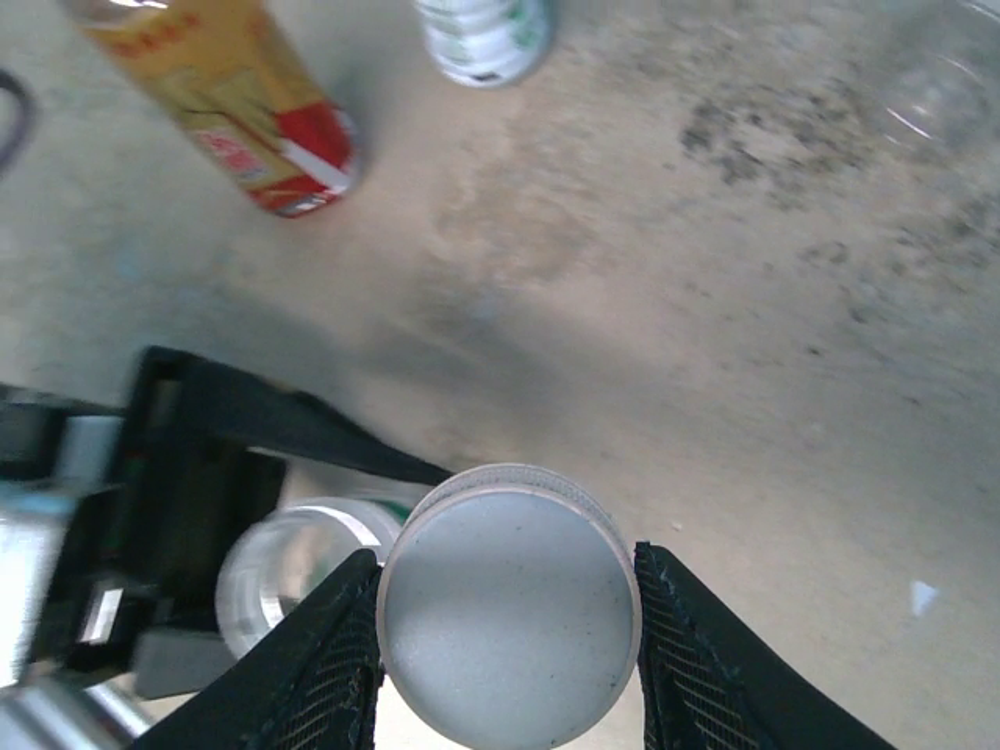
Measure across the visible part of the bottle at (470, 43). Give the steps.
Real size ≈ 6.5 cm
Opposite edges: (427, 43), (549, 43)
Size in the image = 549 − 427 = 122 px
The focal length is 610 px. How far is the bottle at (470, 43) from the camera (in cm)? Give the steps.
Distance from the camera = focal length × real size ÷ size in the image = 610 × 6.5 ÷ 122 = 32.5 cm
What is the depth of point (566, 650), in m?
0.088
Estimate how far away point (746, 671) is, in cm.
5.9
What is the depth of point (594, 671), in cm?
8.7
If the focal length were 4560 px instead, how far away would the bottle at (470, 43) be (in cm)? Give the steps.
Distance from the camera = focal length × real size ÷ size in the image = 4560 × 6.5 ÷ 122 = 243.0 cm
